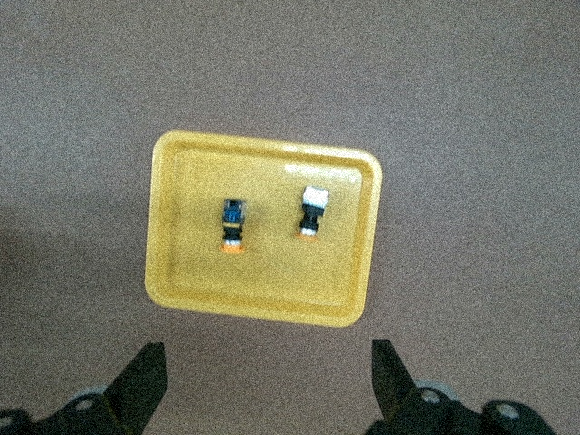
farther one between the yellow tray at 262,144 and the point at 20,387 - the point at 20,387
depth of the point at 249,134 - 52.5 cm
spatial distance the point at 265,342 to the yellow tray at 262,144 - 30.8 cm
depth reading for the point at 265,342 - 55.9 cm
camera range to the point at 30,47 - 52.3 cm
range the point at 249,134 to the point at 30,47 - 35.5 cm
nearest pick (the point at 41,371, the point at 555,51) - the point at 555,51
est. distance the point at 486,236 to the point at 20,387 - 79.3 cm
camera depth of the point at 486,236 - 52.9 cm
